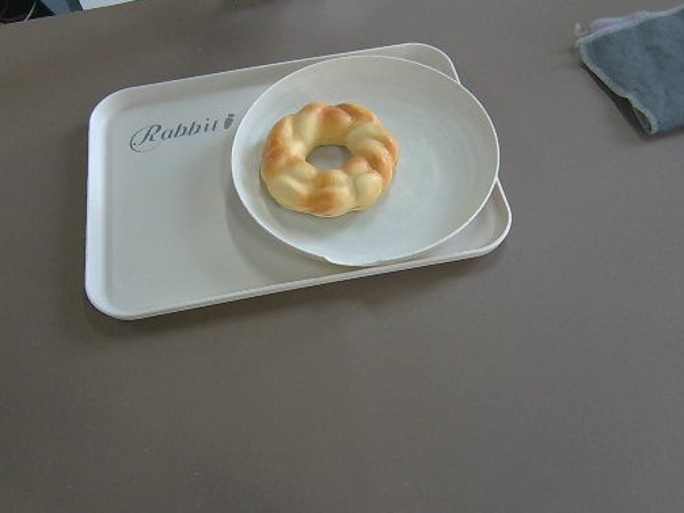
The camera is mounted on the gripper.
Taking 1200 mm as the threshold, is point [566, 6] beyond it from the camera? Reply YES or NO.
NO
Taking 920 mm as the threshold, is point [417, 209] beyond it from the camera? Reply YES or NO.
NO
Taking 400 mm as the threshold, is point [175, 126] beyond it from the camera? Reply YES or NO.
YES
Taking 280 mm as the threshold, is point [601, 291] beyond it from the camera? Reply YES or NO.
YES
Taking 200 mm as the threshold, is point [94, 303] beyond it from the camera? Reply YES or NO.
YES
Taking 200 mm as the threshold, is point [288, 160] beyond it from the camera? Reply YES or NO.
YES
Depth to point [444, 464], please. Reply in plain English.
From where the picture was taken, point [444, 464] is about 375 mm away.
